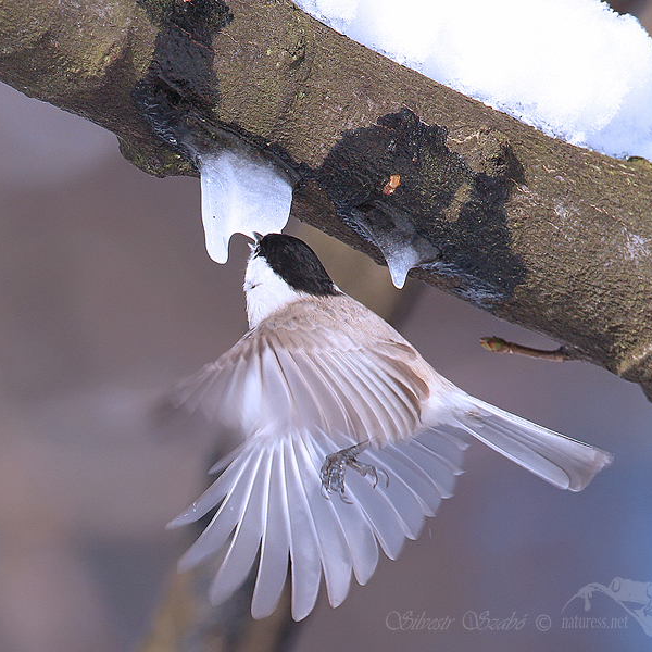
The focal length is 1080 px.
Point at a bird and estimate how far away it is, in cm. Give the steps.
Pixel: (335, 439)
Endpoints: (175, 406), (605, 452)
Size in pixels = sqrt((605 - 175)^2 + (452 - 406)^2) = 432 px
True size ≈ 12.0 cm
Distance from the camera = focal length * true size / size in pixels = 1080 * 12.0 / 432 = 30.0 cm
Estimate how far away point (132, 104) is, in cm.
23.4
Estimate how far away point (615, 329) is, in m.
0.264
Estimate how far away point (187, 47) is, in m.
0.227
